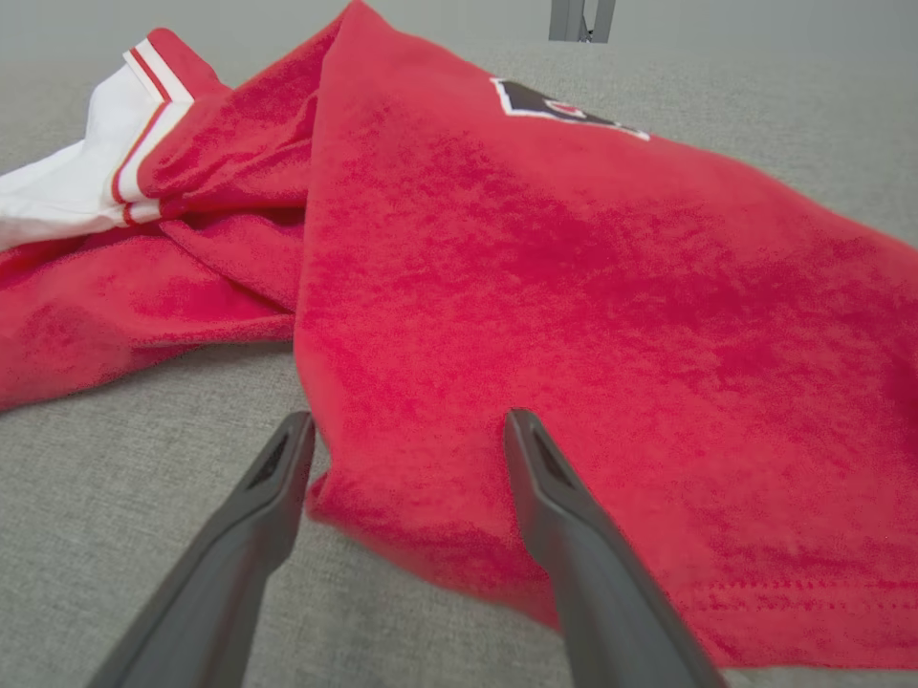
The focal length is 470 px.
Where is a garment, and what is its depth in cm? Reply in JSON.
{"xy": [541, 261], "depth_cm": 11.8}
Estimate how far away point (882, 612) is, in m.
0.092
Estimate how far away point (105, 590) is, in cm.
12.2
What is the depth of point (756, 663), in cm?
9.4
